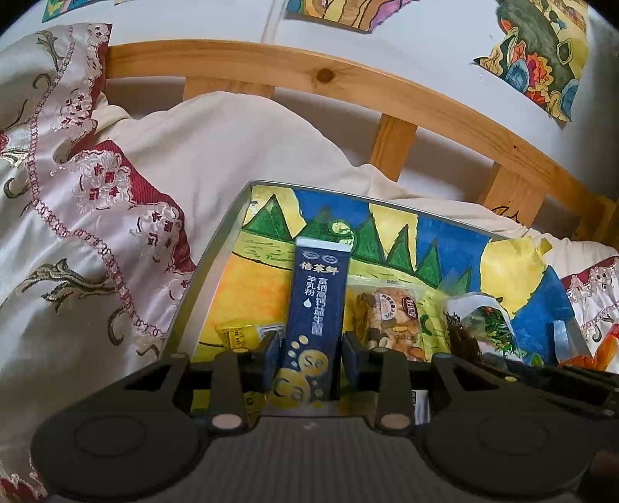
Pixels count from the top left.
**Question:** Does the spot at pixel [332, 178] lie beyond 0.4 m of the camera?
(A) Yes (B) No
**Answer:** B

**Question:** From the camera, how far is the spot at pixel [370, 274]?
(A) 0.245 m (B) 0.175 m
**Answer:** A

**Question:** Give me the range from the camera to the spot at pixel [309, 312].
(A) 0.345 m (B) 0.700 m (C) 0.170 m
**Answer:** C

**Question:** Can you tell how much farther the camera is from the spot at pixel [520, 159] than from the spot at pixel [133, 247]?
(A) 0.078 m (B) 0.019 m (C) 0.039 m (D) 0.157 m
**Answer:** D

